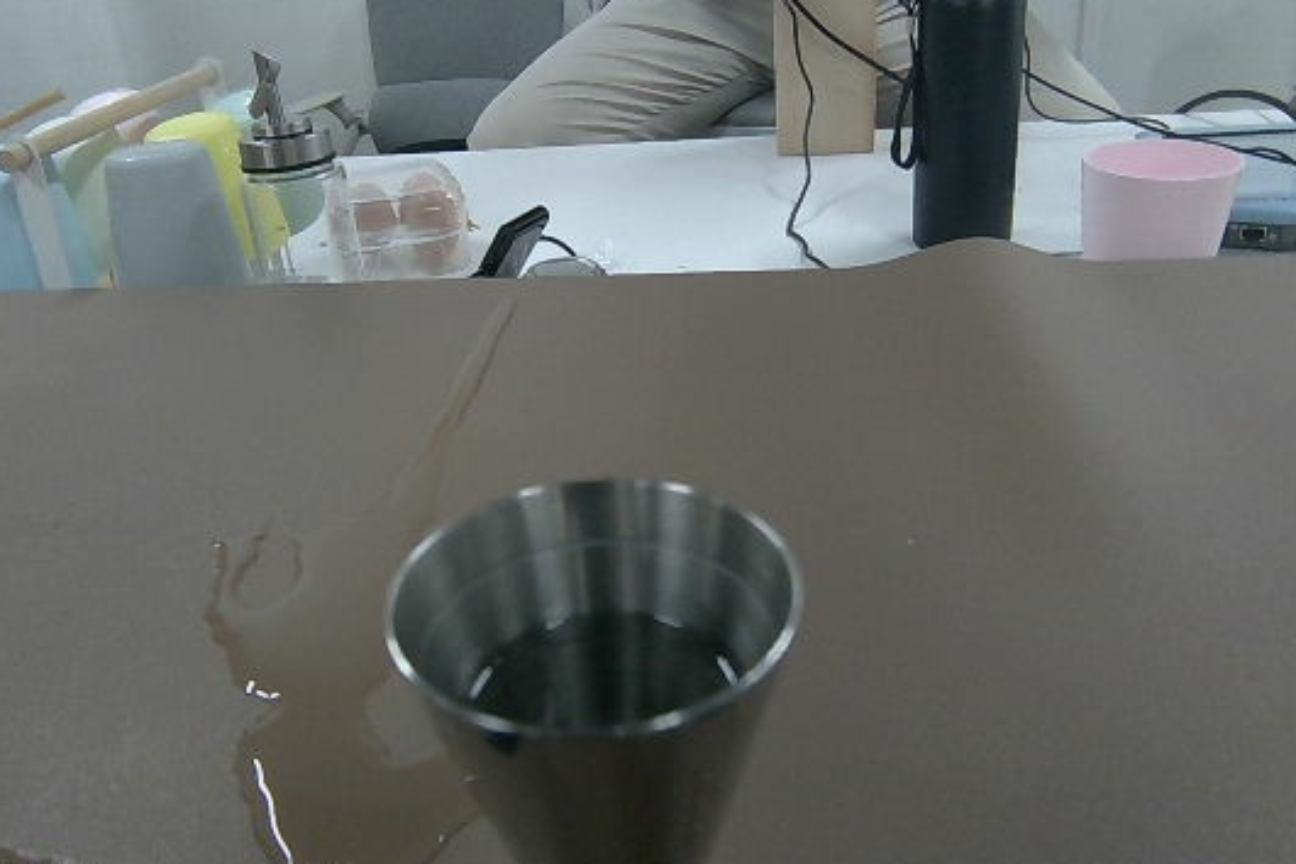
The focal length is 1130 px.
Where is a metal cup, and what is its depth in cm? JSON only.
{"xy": [591, 635], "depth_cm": 14.8}
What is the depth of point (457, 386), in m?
0.46
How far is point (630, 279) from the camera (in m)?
0.55
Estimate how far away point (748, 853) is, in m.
0.24
